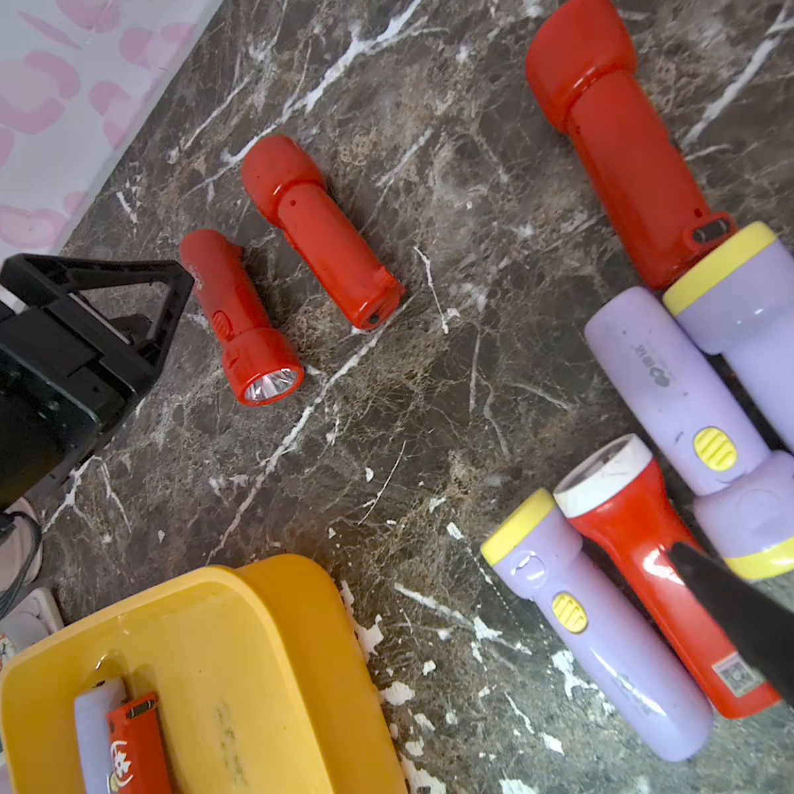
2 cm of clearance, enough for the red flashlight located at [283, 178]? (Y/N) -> N
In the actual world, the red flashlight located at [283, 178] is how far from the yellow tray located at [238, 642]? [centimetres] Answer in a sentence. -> A string stretched from the red flashlight located at [283, 178] to the yellow tray located at [238, 642] would measure 30.0 cm.
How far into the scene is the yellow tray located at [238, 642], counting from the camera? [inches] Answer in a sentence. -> In this image, the depth of the yellow tray located at [238, 642] is roughly 12.9 in.
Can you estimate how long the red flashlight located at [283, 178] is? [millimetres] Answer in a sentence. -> End to end, the red flashlight located at [283, 178] spans about 126 mm.
